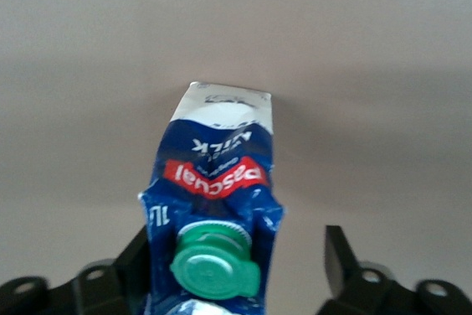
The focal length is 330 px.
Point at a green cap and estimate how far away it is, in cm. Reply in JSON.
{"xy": [212, 265], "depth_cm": 12.1}
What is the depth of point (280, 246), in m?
0.361
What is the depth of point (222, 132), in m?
0.177
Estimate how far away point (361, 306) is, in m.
0.093
